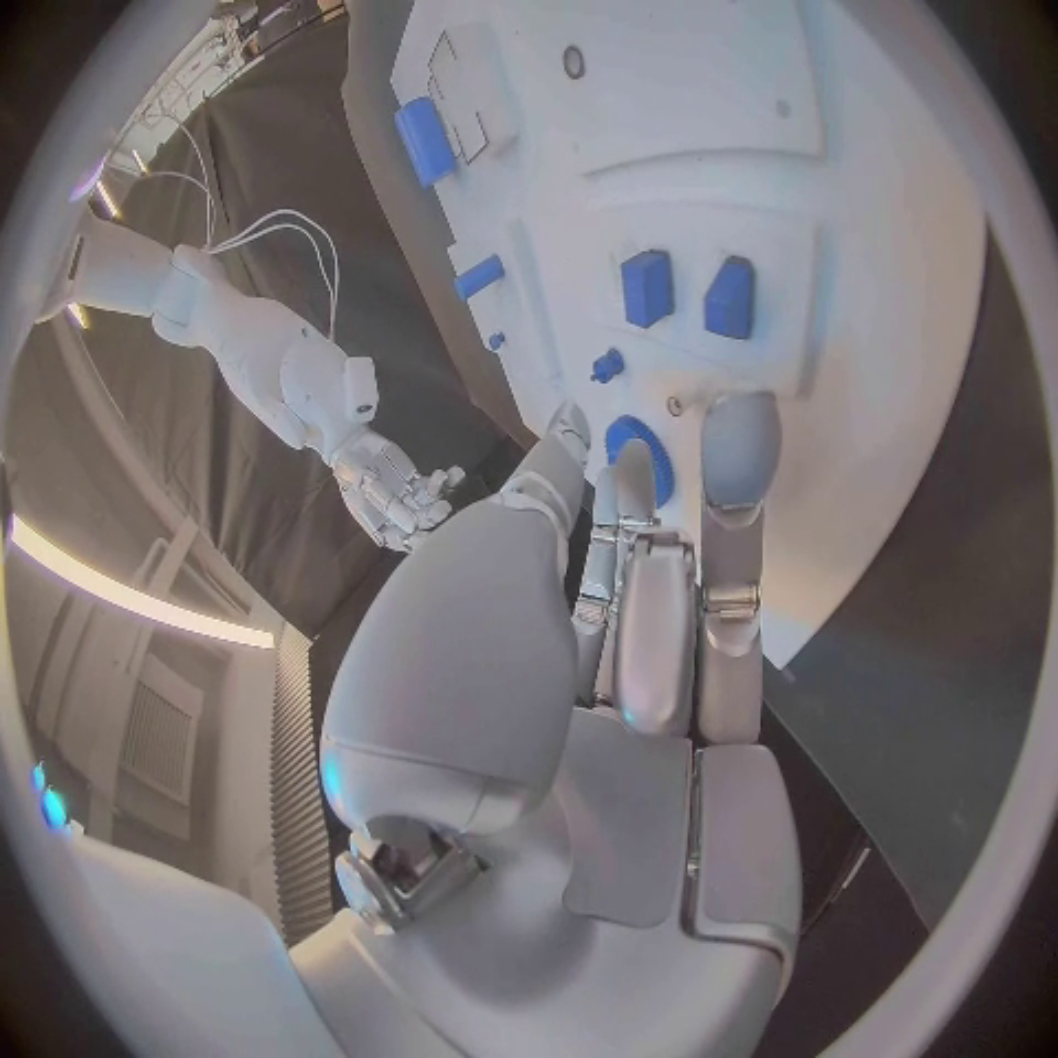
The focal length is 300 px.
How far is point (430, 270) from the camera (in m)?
0.416
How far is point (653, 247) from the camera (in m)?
0.097
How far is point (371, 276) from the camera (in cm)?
76.9
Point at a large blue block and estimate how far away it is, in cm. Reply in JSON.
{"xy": [644, 276], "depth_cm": 9.5}
